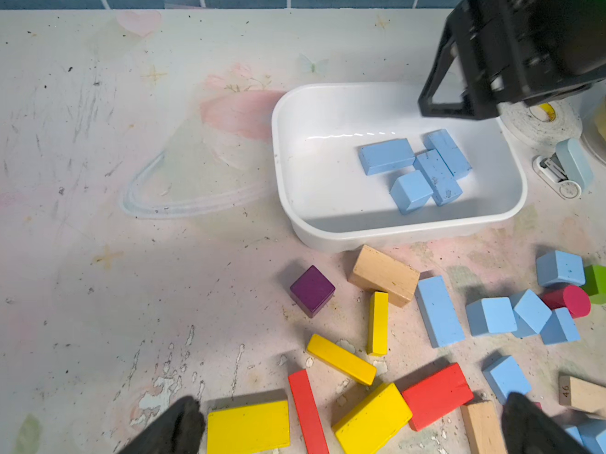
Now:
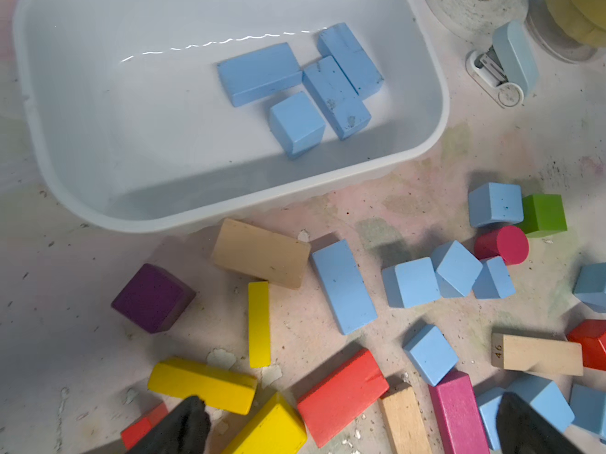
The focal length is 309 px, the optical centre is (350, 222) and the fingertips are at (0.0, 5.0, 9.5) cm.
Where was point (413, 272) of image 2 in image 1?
[496, 306]
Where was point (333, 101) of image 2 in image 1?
[436, 178]
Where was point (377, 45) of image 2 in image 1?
[468, 145]
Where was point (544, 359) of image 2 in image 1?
out of view
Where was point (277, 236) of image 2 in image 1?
[397, 263]
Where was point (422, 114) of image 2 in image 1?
[503, 193]
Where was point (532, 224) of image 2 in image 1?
[593, 288]
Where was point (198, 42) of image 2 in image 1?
[348, 133]
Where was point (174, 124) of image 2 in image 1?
[328, 182]
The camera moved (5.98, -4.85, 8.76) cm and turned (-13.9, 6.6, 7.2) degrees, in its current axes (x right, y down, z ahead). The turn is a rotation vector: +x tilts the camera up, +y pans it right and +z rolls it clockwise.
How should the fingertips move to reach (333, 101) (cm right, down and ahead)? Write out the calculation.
Same point in image 1: (436, 178)
Lens distortion: small
Without the rotation = (436, 178) rotated by (13.9, -6.6, -7.2) degrees = (392, 90)
Disparity in x = 392 - 333 = 59 px
Pixels from centre = 392 - 350 = 42 px
Depth = (focal length * move right - pixels from centre * move ahead) / disparity = (309 * 5.98 - 42 * 8.76) / 59 = (1847.82 - 367.92) / 59 = 1479.9 / 59 = 25.1 cm
Right of the camera ≈ -1.3 cm
Down from the camera ≈ -9.3 cm
From the fingertips = (right, down, depth) - fingertips = (-1.3, -9.3, 25.1) - (0.0, 5.0, 9.5) = (-1.3, -14.3, 15.6) cm
Between the fingers? no
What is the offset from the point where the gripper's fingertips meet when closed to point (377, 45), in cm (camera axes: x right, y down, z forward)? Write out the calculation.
Same point in image 1: (468, 145)
Lens distortion: small
Without the rotation = (468, 145) rotated by (13.9, -6.6, -7.2) degrees = (422, 50)
Disparity in x = 422 - 377 = 45 px
Pixels from centre = 422 - 350 = 72 px
Depth = (focal length * move right - pixels from centre * move ahead) / disparity = (309 * 5.98 - 72 * 8.76) / 45 = (1847.82 - 630.72) / 45 = 1217.1 / 45 = 27.0 cm
Right of the camera ≈ 2.4 cm
Down from the camera ≈ -14.5 cm
From the fingertips = (right, down, depth) - fingertips = (2.4, -14.5, 27.0) - (0.0, 5.0, 9.5) = (2.4, -19.5, 17.5) cm
Between the fingers? no
